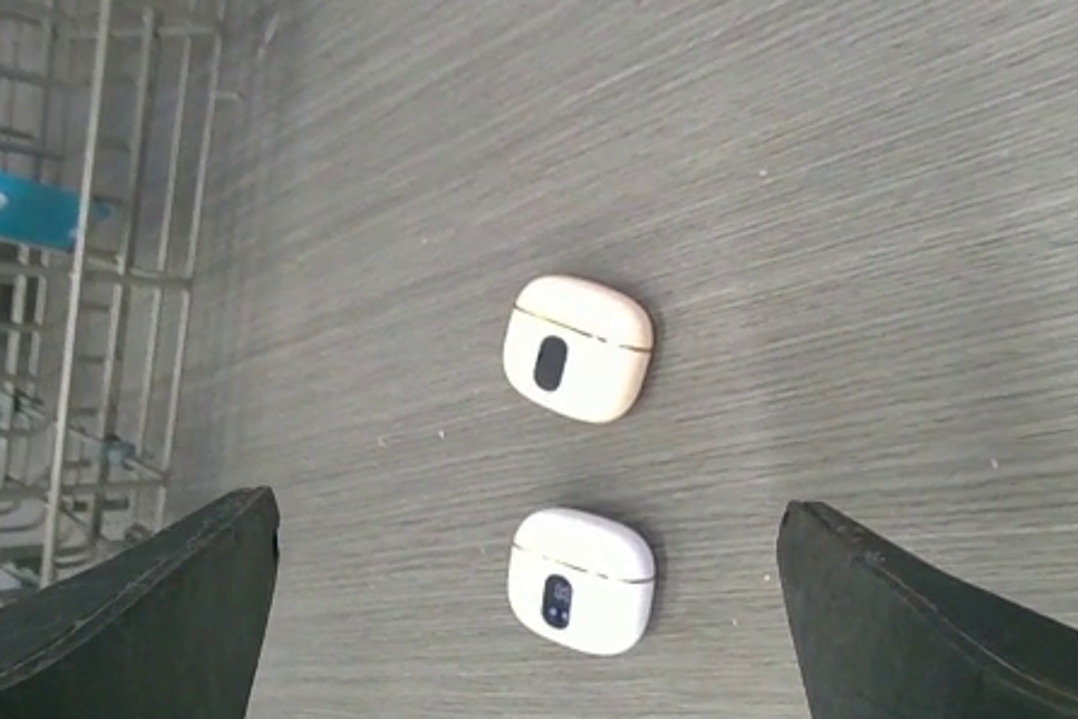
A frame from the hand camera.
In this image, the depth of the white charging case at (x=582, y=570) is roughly 308 mm.
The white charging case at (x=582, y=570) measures 50 mm across.
